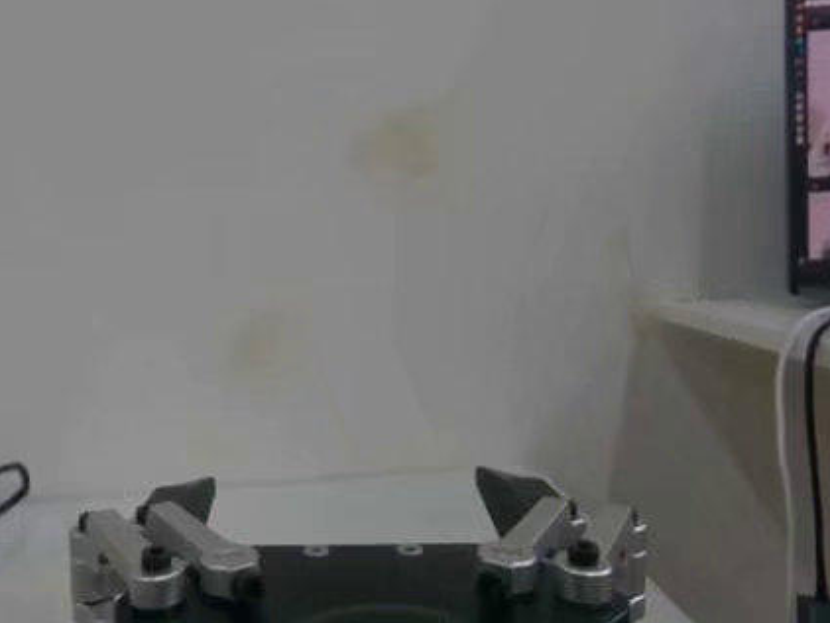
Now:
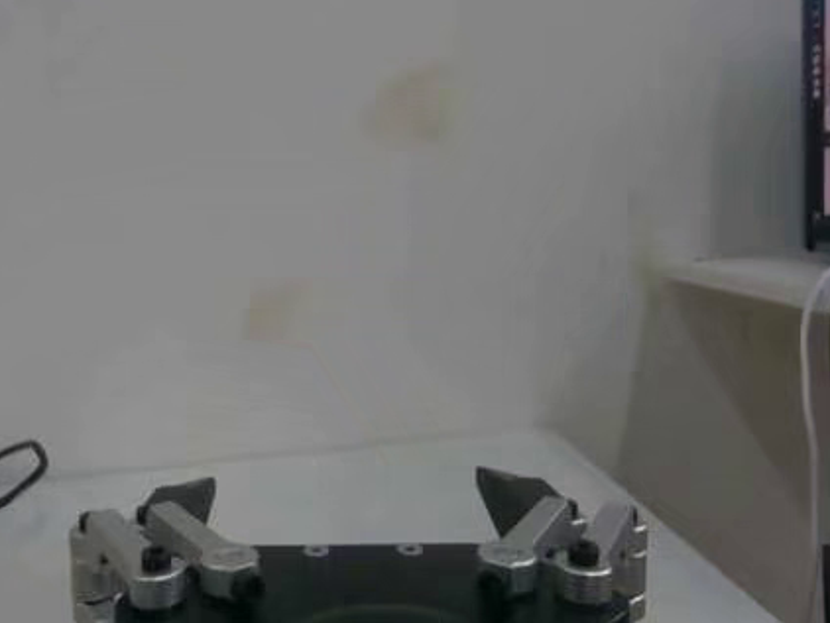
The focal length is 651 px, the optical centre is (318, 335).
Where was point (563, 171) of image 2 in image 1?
[551, 210]
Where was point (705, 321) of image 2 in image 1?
[693, 361]
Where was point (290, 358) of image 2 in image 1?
[277, 387]
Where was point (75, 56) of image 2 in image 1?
[76, 89]
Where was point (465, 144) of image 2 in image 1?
[454, 181]
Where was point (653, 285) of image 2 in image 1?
[641, 326]
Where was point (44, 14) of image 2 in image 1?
[47, 49]
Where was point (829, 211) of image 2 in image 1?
[813, 256]
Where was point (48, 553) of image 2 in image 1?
[26, 574]
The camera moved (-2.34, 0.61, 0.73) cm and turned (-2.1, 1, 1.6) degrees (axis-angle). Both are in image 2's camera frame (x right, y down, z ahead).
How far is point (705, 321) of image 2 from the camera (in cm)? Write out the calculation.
Same point in image 1: (693, 361)
Lens distortion: small
With the camera's turn undone = (693, 361) rotated by (2.1, -1, -1.6) degrees = (678, 327)
Shift in x = 678 - 705 = -27 px
Pixels from centre = 678 - 318 = 360 px
Depth = (focal length × move right - pixels from centre × move ahead) / shift = (651 × (-2.34) - 360 × 0.73) / (-27) = (-1523.34 - 262.8) / (-27) = -1786.14 / (-27) = 66.2 cm
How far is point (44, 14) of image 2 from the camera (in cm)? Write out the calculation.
Same point in image 1: (47, 49)
Lens distortion: small
With the camera's turn undone = (47, 49) rotated by (2.1, -1, -1.6) degrees = (20, 26)
Shift in x = 20 - 44 = -24 px
Pixels from centre = 20 - 318 = -298 px
Depth = (focal length × move right - pixels from centre × move ahead) / shift = (651 × (-2.34) - (-298) × 0.73) / (-24) = (-1523.34 - (-217.54)) / (-24) = -1305.8 / (-24) = 54.4 cm
